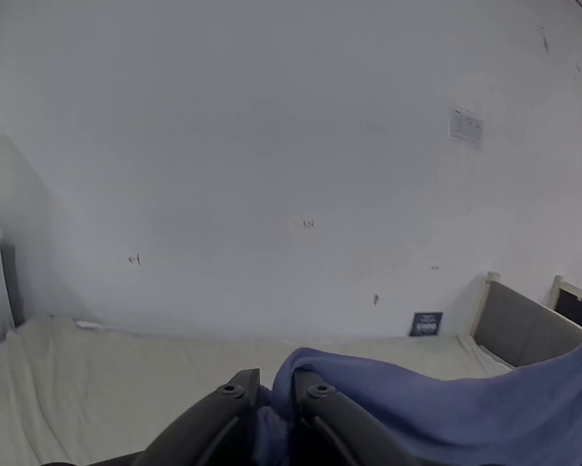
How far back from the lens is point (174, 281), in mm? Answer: 1025 mm
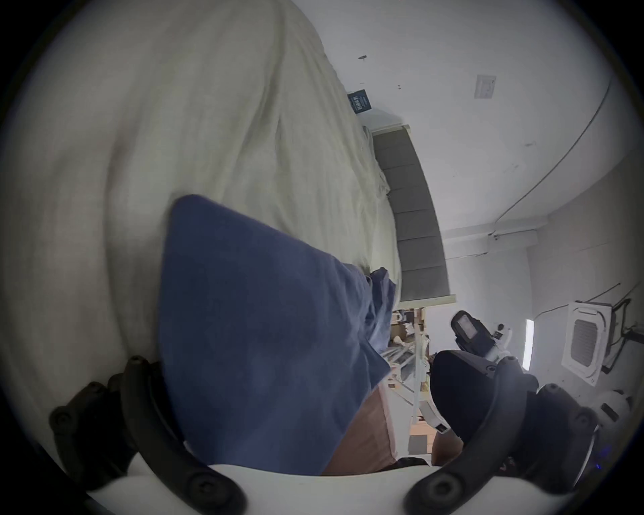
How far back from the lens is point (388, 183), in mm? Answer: 1048 mm
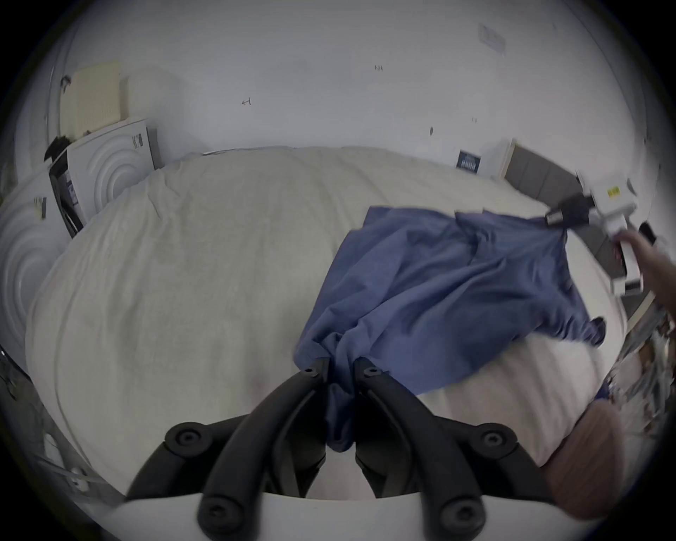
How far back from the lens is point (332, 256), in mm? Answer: 254 mm
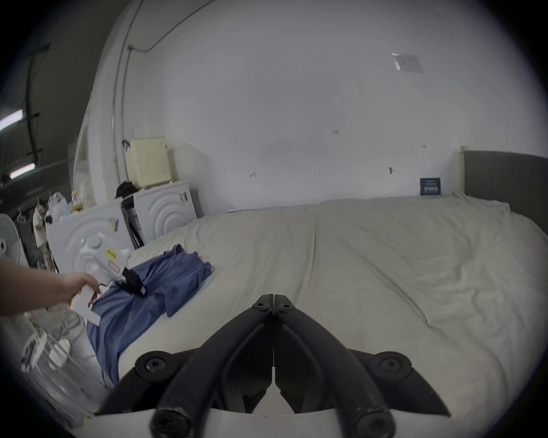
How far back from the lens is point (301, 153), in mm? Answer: 1093 mm
